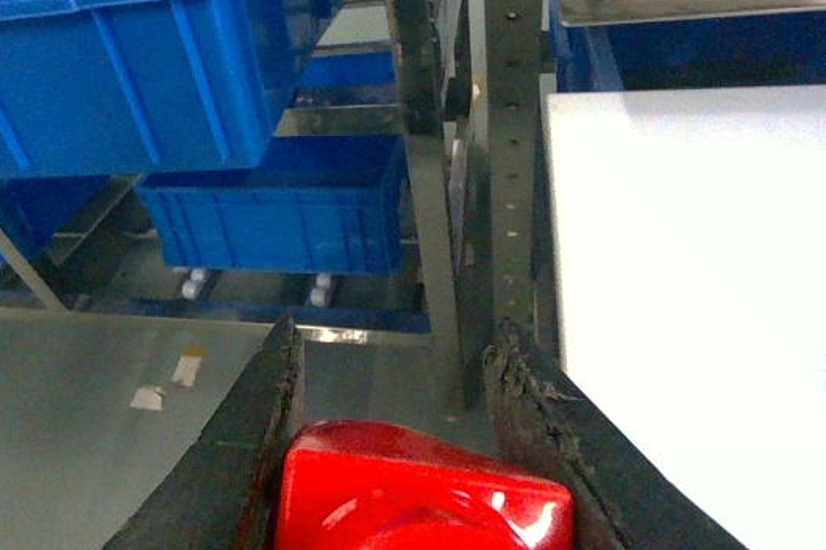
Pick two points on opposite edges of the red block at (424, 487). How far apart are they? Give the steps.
True span: about 3.3 cm
Opposite edges: (281, 487), (564, 487)
Span in pixels = 564 - 281 = 283 px
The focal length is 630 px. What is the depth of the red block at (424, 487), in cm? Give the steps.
Distance = focal length * true span / span in pixels = 630 * 3.3 / 283 = 7.3 cm
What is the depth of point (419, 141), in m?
0.66
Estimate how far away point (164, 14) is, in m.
0.46
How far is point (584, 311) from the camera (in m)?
0.35
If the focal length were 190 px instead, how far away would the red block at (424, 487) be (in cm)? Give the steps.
Distance = focal length * true span / span in pixels = 190 * 3.3 / 283 = 2.2 cm
